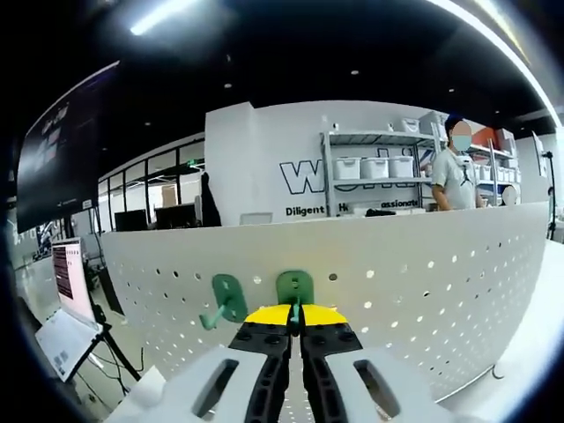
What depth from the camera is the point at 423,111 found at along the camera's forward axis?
2222 millimetres

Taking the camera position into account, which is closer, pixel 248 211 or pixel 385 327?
pixel 385 327

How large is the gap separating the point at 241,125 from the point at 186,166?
5.056 ft

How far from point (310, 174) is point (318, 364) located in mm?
2610

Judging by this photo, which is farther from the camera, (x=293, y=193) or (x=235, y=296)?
(x=293, y=193)

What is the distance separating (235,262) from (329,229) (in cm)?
6.5

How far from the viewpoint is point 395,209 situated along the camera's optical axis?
253.3 cm

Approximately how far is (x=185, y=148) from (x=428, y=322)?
404.1 cm

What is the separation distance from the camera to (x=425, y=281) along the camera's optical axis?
0.347 ft

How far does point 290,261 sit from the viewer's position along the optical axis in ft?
0.38

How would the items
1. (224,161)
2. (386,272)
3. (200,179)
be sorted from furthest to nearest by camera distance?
(224,161)
(200,179)
(386,272)

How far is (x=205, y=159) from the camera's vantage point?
2.49 m

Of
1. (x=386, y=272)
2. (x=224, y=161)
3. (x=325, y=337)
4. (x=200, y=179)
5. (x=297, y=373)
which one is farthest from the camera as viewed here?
(x=224, y=161)

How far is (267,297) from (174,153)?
4.15 meters

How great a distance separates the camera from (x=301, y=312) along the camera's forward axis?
0.10m

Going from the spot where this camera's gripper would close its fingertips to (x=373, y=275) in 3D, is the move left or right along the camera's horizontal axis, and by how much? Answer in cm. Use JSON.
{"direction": "right", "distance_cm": 4.1}

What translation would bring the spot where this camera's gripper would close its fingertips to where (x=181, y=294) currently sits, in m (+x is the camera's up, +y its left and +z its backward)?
(-0.013, 0.108, -0.004)

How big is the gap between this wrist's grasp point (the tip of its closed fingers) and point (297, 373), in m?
0.10

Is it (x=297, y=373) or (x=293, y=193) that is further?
(x=293, y=193)

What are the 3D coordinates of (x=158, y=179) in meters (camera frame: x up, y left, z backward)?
(0.815, 2.949, -3.236)

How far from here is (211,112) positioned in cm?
242.3

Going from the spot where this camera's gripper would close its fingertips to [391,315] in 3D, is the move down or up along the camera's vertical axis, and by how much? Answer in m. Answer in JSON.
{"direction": "down", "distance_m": 0.020}

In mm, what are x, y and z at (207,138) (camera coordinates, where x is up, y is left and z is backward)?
(1191, 1309, -2459)

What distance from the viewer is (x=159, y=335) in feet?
0.49

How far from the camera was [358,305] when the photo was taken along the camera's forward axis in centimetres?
11.4

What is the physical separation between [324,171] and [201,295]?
256.0cm

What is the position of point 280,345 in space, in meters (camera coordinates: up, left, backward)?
(-0.051, 0.005, -0.060)
